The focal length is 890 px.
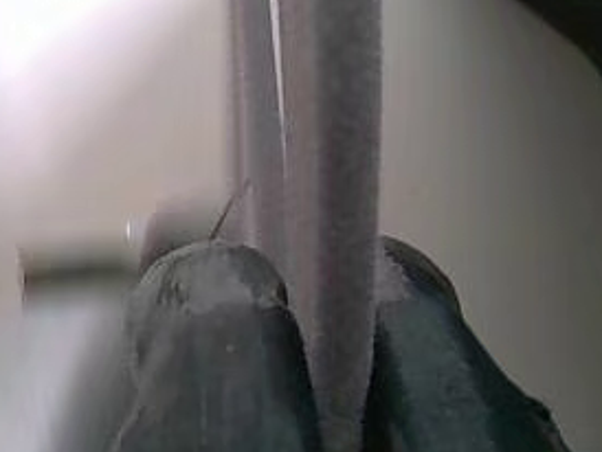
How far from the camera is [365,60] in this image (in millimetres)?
66

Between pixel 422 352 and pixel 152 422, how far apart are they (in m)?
0.021

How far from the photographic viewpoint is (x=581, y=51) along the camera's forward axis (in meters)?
0.593

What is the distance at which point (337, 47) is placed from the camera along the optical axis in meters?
0.065

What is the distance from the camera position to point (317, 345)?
6.9 centimetres

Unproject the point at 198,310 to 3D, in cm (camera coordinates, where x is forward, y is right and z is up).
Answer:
(7.1, -0.8, -0.7)

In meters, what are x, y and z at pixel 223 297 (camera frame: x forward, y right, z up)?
(0.073, -0.006, -0.006)

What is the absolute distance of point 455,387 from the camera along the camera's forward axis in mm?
68

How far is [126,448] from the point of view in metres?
0.064

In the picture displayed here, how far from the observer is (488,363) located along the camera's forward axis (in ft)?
0.238

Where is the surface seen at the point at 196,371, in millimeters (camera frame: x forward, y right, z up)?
(65, -8, -11)

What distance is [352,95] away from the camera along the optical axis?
0.215 feet

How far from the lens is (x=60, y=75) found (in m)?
0.595
